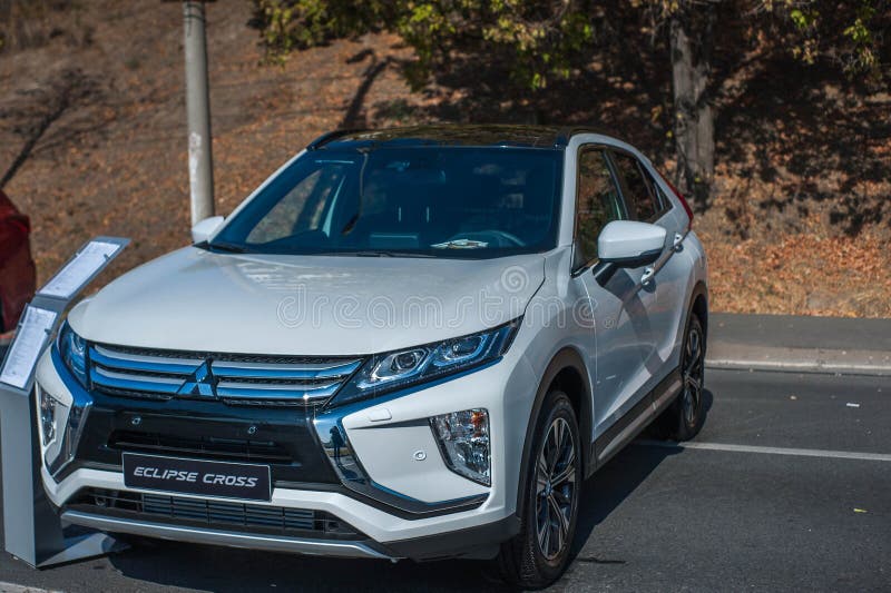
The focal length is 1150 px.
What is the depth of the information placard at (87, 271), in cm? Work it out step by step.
Edges: (36, 294), (128, 239)
True span ≈ 43.8 cm
Span in the image = sqrt((128 - 36)^2 + (294 - 239)^2) = 107 px
Distance from the camera = focal length * true span / span in the image = 1150 * 43.8 / 107 = 470.7 cm
